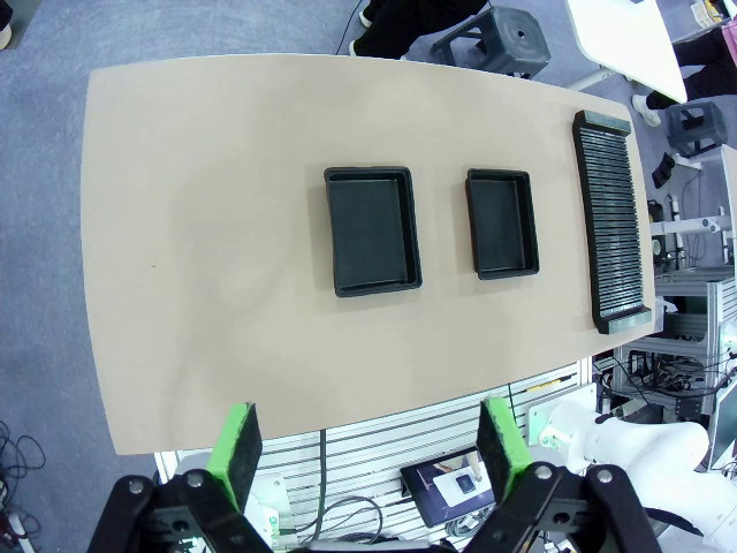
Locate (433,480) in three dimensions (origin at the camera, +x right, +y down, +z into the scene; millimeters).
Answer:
(133, 412, 783)

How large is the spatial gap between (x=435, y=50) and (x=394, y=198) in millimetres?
1391

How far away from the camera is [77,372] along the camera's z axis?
1.202m

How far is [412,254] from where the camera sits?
0.643 metres

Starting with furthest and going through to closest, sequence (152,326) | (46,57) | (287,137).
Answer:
(46,57) → (287,137) → (152,326)

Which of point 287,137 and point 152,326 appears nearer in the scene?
point 152,326

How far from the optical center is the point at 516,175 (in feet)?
2.317

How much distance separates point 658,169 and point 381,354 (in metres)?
2.626

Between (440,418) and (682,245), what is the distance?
2.619 metres

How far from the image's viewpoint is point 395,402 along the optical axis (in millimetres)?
656

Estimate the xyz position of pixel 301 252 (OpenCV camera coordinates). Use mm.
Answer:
(-100, -43, 605)

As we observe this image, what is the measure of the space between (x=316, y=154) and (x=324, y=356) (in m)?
0.307

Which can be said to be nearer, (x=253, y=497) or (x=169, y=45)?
(x=253, y=497)

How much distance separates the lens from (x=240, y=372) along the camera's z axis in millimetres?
576

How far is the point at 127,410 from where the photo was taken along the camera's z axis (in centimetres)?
51.8

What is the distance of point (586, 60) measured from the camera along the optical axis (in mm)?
2025

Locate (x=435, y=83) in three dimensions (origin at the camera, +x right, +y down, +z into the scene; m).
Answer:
(0.120, -0.355, 0.678)

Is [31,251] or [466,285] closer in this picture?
[466,285]

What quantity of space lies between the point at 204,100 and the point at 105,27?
4.123ft

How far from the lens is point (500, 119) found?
0.724m

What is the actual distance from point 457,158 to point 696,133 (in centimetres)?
269.6

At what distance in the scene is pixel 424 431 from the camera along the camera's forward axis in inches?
32.62

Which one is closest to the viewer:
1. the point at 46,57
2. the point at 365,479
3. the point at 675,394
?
the point at 365,479
